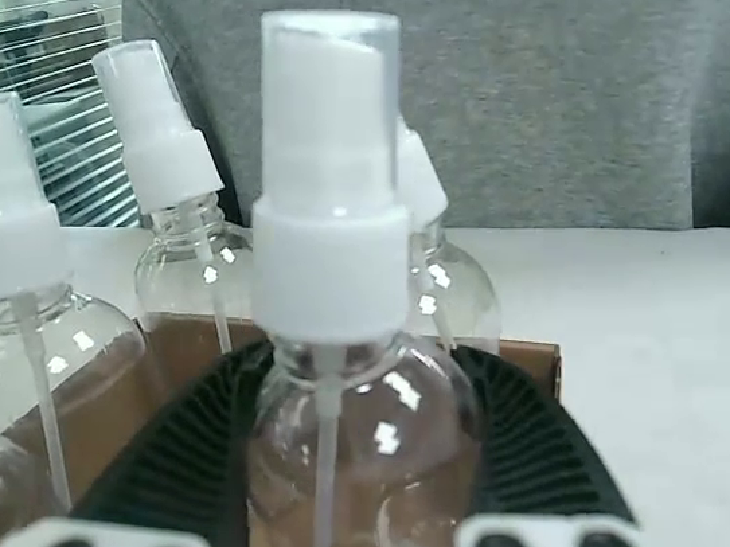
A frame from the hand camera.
As far as I can tell, the surface at (609,425) is 0.229 m from the camera.
The straight-line distance between the surface at (257,137) and the surface at (577,113) is 0.201 m.
The camera is separated from the surface at (668,304) by 0.293 m.
